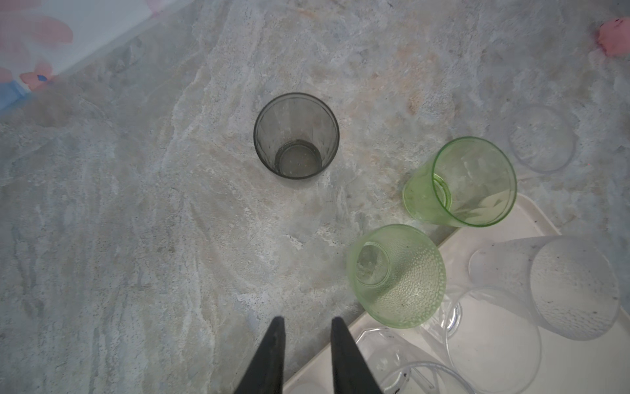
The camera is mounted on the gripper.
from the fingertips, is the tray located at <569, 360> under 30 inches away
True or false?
True.

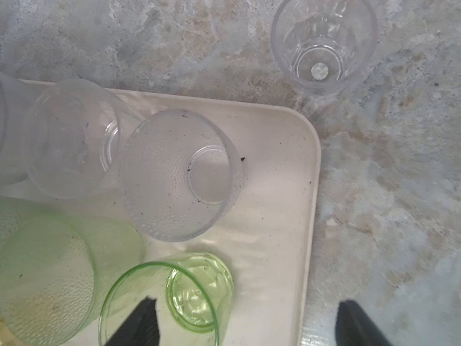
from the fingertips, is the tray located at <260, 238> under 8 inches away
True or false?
True.

